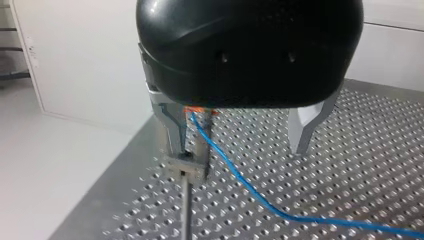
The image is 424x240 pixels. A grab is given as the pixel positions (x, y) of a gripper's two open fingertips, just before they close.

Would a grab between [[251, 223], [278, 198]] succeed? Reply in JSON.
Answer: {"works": false, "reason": "slips"}

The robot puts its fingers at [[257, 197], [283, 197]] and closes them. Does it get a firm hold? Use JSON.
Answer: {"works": false, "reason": "finger_hits_object"}

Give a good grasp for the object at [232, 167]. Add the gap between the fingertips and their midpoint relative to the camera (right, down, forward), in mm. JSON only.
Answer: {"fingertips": [[236, 192], [254, 182]], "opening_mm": 30, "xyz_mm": [37, 74, 370]}

